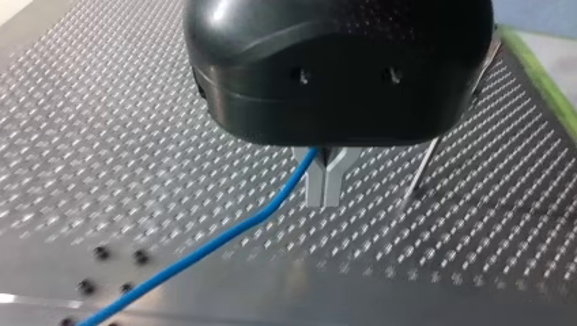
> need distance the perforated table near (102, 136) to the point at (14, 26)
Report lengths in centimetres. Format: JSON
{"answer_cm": 28}
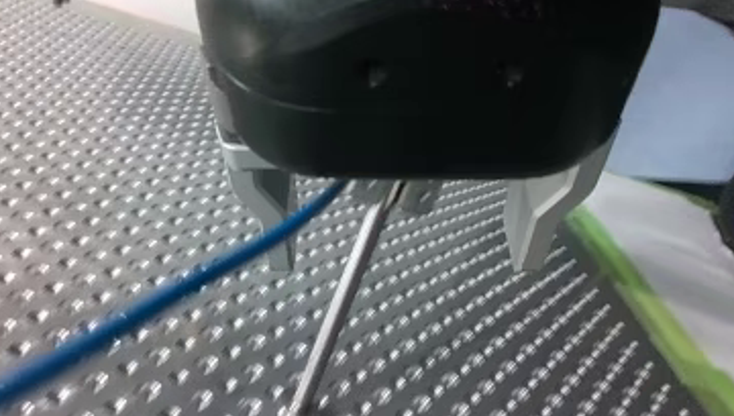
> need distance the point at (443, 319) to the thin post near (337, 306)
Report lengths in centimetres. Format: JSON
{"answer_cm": 15}
